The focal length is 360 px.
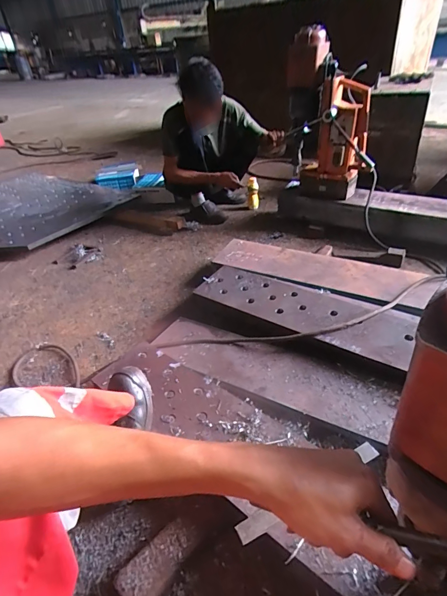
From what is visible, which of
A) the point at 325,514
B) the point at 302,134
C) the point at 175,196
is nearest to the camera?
the point at 325,514

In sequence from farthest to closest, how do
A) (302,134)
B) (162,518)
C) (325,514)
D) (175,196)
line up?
(175,196) → (302,134) → (162,518) → (325,514)

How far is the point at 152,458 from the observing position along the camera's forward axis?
0.270m

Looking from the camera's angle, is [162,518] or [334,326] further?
[334,326]

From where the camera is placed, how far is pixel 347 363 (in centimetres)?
97.2

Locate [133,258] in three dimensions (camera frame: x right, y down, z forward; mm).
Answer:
(-427, -185, 1682)

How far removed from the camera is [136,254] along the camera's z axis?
1.724m

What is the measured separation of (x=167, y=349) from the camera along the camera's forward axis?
1095 mm

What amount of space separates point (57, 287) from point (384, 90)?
1797 mm

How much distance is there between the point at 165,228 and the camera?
1864 millimetres

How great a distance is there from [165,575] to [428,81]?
2.264 meters

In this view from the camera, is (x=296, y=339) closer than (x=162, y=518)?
No

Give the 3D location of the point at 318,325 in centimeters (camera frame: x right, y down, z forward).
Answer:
(27.9, 8.0, 104.9)

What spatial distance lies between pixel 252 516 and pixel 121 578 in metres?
0.272

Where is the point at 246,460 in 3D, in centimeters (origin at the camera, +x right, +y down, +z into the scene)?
(1.7, 12.4, 27.2)

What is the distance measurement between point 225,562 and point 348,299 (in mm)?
767

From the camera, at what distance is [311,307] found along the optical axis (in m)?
1.108

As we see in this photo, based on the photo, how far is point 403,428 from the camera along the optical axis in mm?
343

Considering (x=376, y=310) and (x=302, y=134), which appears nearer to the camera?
(x=376, y=310)

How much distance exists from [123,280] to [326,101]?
1109 mm

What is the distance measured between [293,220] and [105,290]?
3.076 ft

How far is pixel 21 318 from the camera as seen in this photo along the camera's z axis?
4.651 feet

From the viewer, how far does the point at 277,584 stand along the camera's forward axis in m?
0.670
